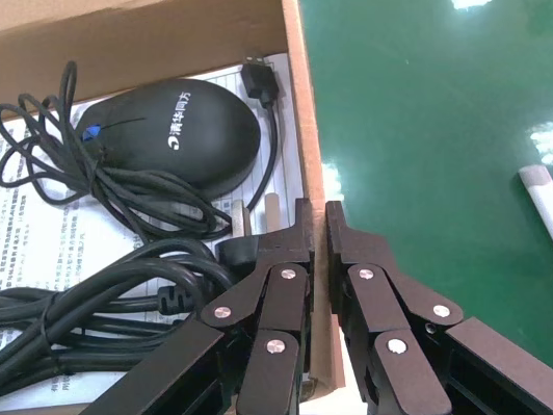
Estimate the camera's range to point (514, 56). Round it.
about 1.12 meters
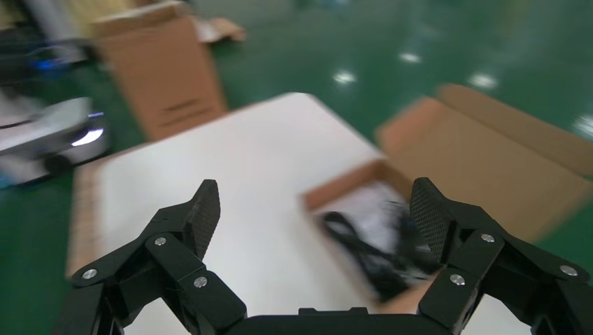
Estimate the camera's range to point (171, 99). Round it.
about 1.45 meters
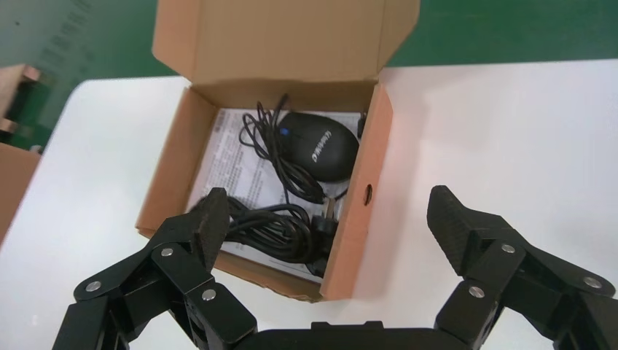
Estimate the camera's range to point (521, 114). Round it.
about 0.25 meters
